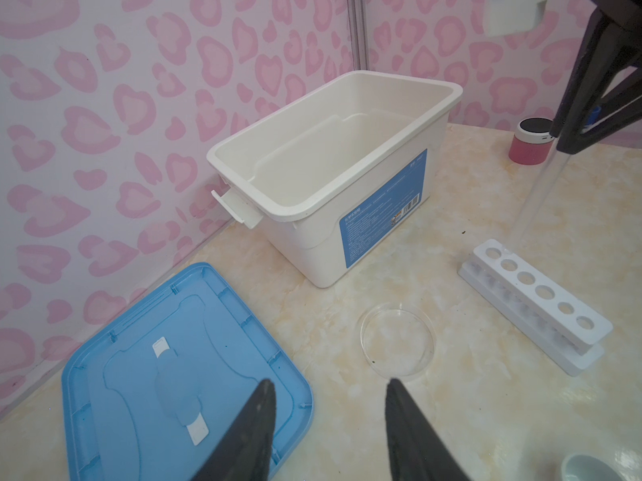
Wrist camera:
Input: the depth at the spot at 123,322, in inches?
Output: 18 in
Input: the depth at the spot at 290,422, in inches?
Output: 12 in
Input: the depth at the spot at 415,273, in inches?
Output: 16 in
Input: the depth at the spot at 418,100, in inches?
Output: 17 in
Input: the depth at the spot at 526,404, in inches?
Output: 11 in
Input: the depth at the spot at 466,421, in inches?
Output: 11 in
